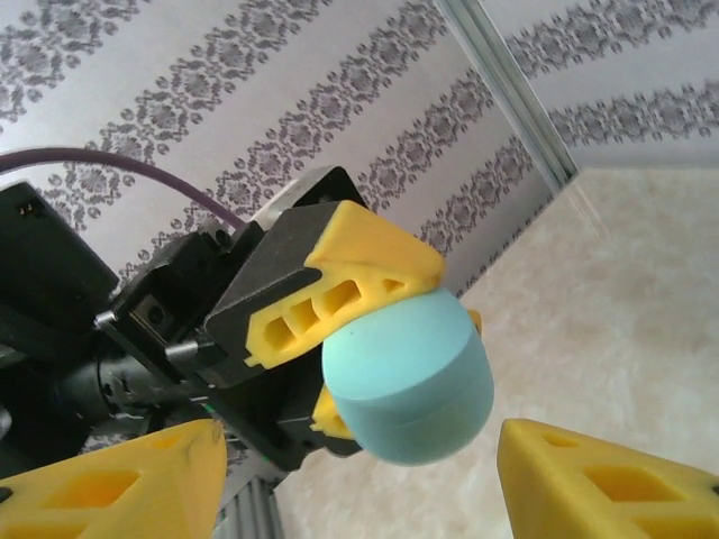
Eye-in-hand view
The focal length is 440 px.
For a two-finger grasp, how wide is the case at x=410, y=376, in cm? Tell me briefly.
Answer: For the case at x=410, y=376, the width is 4.0cm.
